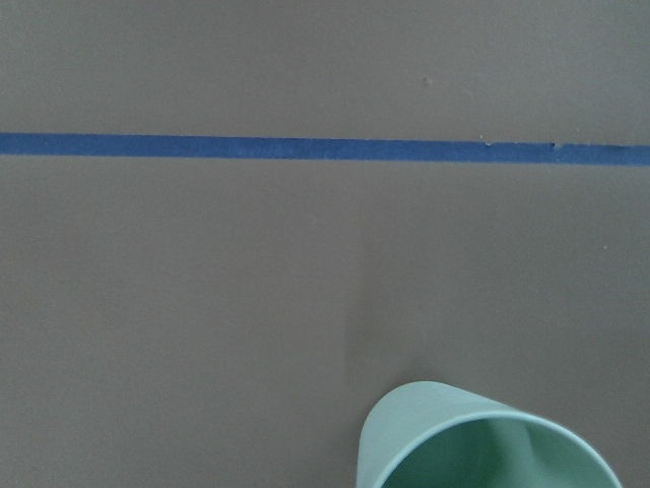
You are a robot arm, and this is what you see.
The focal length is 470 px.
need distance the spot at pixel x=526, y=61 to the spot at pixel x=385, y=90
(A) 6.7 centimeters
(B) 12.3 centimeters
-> A
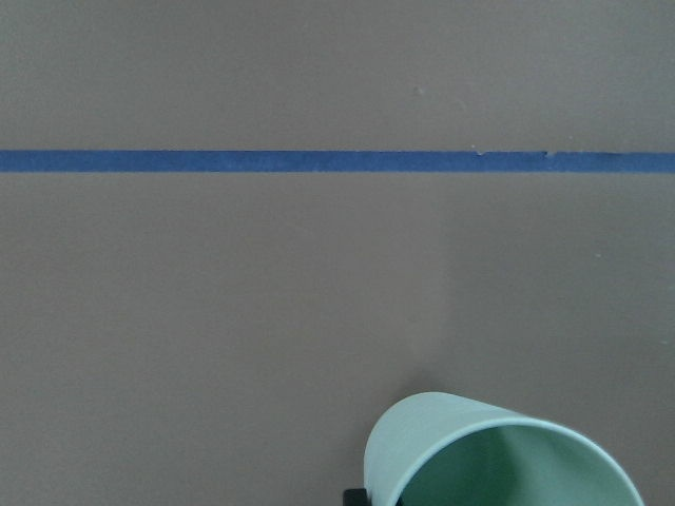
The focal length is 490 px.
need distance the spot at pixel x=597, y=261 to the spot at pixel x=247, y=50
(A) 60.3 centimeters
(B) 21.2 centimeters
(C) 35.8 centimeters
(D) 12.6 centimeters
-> B
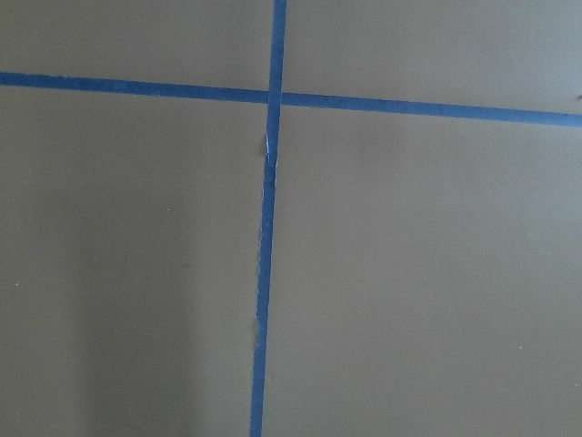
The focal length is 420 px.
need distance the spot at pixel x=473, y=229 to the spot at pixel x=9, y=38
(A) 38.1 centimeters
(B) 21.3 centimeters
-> A
